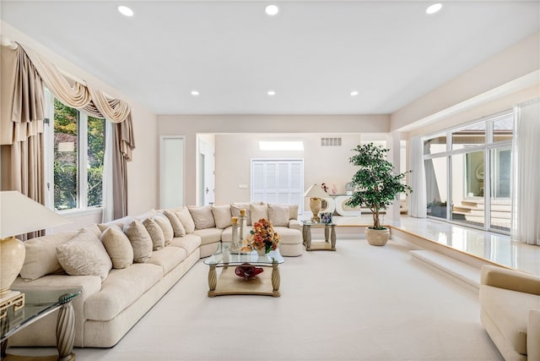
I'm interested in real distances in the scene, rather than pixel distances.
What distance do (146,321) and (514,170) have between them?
611cm

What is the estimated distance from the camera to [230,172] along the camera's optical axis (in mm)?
8531

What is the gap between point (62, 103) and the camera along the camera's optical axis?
3264 mm

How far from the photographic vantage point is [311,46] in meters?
2.92

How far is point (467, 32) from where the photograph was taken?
8.77 ft

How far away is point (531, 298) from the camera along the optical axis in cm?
178

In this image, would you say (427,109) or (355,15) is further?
(427,109)

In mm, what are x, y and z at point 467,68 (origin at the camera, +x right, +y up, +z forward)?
(2939, 1674, 3561)

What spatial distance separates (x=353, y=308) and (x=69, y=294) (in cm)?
242

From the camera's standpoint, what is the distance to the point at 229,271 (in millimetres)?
3305

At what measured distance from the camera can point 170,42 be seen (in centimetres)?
285

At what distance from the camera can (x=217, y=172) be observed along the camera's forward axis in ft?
27.9

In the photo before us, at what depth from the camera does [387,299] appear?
8.55ft

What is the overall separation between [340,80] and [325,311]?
3379 millimetres

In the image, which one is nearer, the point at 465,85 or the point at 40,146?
the point at 40,146

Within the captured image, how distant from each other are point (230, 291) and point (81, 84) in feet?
11.0

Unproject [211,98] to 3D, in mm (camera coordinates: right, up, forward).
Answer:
(-1165, 1626, 4742)

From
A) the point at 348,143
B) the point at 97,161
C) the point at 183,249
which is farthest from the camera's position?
the point at 348,143

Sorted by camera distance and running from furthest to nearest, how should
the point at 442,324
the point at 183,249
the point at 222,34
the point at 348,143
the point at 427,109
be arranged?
the point at 348,143, the point at 427,109, the point at 183,249, the point at 222,34, the point at 442,324

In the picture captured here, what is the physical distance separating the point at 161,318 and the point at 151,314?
141 mm

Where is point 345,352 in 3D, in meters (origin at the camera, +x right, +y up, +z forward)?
(0.57, -1.29, 1.79)

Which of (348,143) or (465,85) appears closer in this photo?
(465,85)

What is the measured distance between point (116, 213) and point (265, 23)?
376 cm
